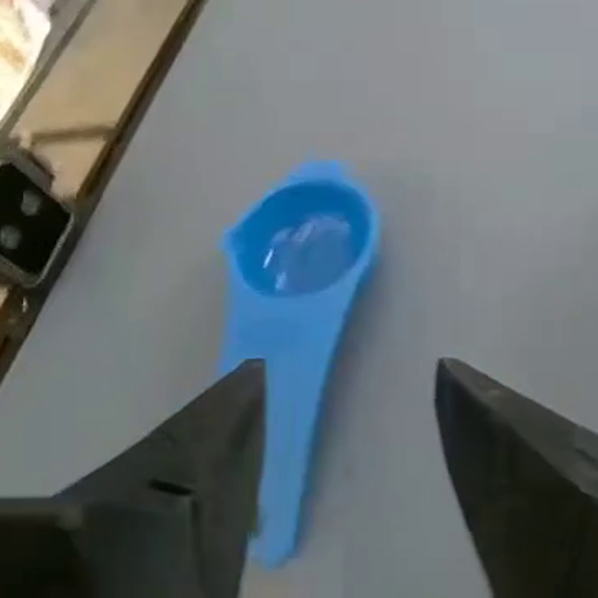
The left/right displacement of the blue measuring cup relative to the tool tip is 0.5 inches to the left.
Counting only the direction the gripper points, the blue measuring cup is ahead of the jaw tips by 4.5 inches.
